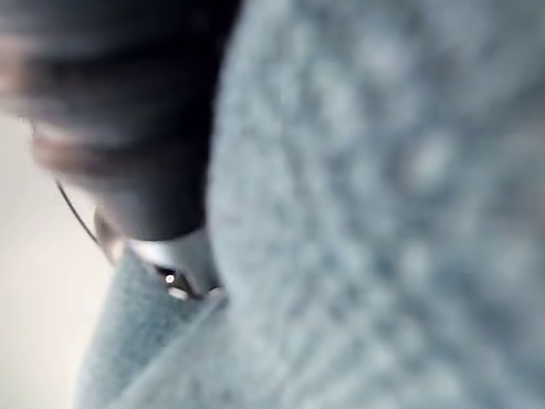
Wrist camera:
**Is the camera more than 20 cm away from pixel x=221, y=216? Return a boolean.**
false

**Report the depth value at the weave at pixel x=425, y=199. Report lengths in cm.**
about 5.6 cm

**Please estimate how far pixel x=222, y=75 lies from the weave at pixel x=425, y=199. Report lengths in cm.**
about 4.4 cm

